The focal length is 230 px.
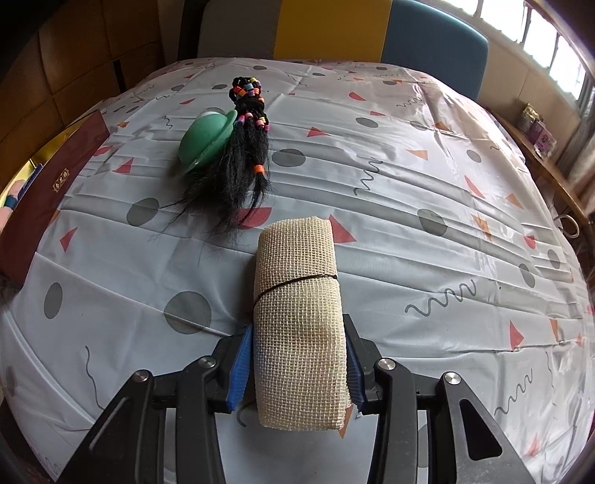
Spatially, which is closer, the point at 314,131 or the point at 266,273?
the point at 266,273

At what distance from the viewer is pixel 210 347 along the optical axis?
4.34 inches

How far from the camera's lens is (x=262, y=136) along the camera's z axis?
168mm

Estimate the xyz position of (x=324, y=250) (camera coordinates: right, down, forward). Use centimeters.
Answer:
(1.4, -0.5, 11.0)

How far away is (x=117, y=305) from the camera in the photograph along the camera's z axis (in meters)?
0.113

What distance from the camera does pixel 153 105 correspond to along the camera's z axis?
0.270 m

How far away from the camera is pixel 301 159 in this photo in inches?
7.63

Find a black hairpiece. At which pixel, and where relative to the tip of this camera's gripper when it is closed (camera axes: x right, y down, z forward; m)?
(242, 168), offset (-0.039, -0.101, 0.019)

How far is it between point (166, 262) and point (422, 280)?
0.172 meters

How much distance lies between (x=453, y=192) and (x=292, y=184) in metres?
0.171

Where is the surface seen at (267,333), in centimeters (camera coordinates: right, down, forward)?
(-1.2, 3.1, 9.4)

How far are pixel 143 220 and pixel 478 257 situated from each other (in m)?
0.279

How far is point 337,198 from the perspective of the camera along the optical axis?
0.171 m

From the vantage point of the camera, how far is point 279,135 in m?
0.214

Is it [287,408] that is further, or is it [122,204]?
[122,204]

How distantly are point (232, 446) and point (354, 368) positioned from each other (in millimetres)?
76

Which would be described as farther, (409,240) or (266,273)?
(409,240)

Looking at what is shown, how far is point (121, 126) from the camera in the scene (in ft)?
0.763
